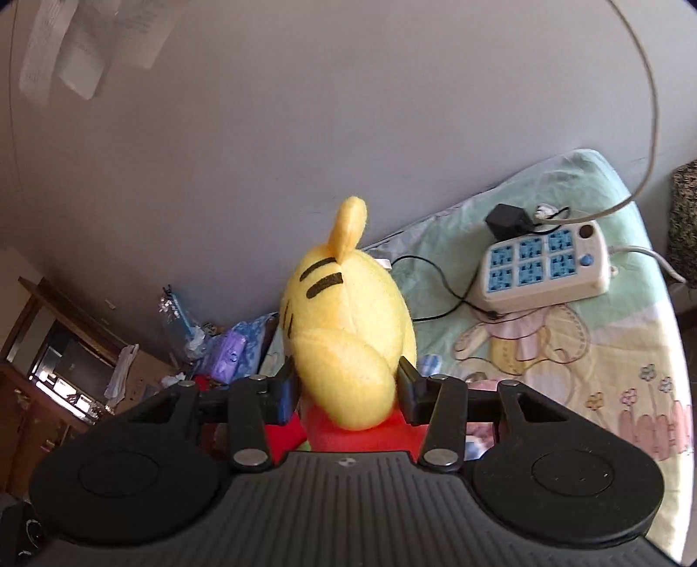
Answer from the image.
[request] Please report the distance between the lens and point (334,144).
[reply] 54.3 cm
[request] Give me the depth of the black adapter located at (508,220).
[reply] 38.9 cm
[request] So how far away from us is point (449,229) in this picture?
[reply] 52.0 cm
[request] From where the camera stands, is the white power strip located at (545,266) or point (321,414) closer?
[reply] point (321,414)
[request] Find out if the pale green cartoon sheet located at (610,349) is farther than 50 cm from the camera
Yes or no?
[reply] no
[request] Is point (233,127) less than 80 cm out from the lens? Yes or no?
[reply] yes
